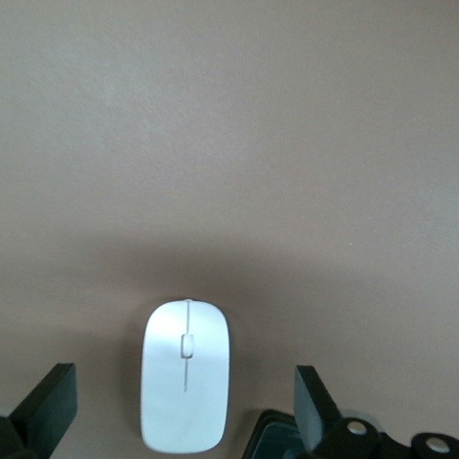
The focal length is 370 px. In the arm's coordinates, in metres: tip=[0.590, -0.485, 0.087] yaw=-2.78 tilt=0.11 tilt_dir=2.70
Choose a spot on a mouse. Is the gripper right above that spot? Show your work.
Mouse: pixel (185, 344)
Spot straight below the gripper: (184, 304)
Gap right in the image ≈ 0.001 m
Gap up in the image ≈ -0.026 m
Image right, in the arm's axes = (cos(yaw), sin(yaw)) = (cos(-2.78), sin(-2.78)) = (-0.935, -0.354)
Image up, in the arm's axes = (-sin(yaw), cos(yaw)) = (0.354, -0.935)
Move = gap right × image right + gap up × image up = 0.001 × (-0.935, -0.354) + (-0.026) × (0.354, -0.935) = (-0.010, 0.024) m
Goal = tip + move = (0.590, -0.485) + (-0.010, 0.024) = (0.580, -0.461) m
Length of the move = √((-0.010)² + 0.024²) = 0.026 m
Lined up (within 0.02 m)? 0.026 ≥ 0.02, so no
